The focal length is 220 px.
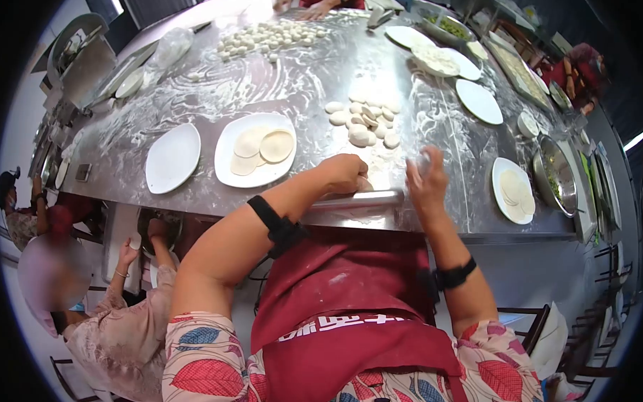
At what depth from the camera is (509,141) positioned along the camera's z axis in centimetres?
47.8

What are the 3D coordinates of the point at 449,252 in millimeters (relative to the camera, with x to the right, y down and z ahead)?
(210, 85, 303)

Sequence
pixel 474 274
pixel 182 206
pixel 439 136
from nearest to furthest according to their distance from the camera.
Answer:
pixel 474 274
pixel 182 206
pixel 439 136

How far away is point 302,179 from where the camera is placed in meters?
0.285

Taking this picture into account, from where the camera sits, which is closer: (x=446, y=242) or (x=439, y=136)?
(x=446, y=242)

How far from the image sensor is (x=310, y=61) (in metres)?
0.542

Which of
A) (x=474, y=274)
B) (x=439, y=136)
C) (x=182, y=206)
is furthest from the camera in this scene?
(x=439, y=136)

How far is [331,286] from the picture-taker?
1.193 feet

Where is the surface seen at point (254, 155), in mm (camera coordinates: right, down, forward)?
(-141, -97, 435)

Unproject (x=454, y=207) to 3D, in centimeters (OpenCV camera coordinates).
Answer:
(29.3, 1.4, 41.2)

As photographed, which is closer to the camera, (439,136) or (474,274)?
(474,274)

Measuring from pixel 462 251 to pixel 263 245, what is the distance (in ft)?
1.040

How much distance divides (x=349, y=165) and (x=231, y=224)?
0.637 ft

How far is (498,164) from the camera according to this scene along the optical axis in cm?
42.9

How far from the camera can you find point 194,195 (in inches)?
16.56

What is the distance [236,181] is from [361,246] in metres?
0.294

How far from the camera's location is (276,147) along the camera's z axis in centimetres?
43.0

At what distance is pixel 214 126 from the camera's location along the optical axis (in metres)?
0.473

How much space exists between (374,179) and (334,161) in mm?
141

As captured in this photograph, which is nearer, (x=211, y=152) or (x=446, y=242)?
(x=446, y=242)

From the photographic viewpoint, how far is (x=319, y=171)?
11.60 inches

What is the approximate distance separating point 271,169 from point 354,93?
288 mm

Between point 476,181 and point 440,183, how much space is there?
0.224 metres
